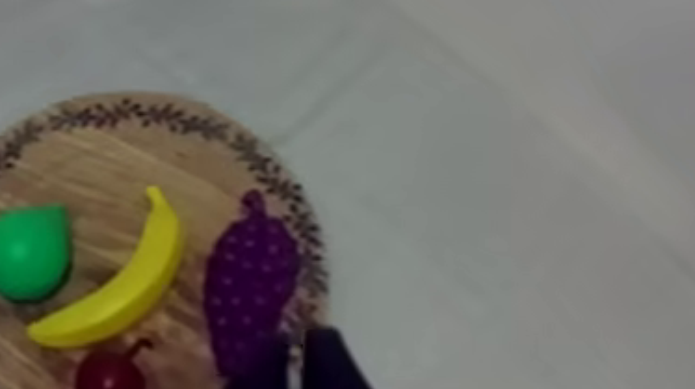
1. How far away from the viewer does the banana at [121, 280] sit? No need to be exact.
48cm.
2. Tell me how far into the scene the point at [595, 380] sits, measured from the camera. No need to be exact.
55cm.
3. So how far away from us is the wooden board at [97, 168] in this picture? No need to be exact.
54cm.
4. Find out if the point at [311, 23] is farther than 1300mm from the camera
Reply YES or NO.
NO.
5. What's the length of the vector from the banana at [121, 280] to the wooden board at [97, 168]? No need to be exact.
11cm.
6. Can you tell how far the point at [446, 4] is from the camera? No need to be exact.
66cm.
